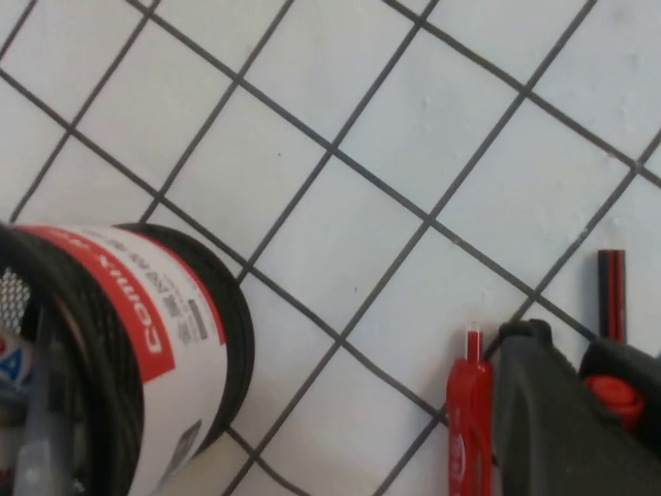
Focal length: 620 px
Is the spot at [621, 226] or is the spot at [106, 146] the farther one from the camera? The spot at [106, 146]
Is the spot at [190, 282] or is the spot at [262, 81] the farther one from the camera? The spot at [262, 81]
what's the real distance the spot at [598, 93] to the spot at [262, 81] 10.4 cm
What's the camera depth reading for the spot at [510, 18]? 19.1 cm
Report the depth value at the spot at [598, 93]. 18.7 cm
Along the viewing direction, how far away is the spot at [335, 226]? 20.2 cm
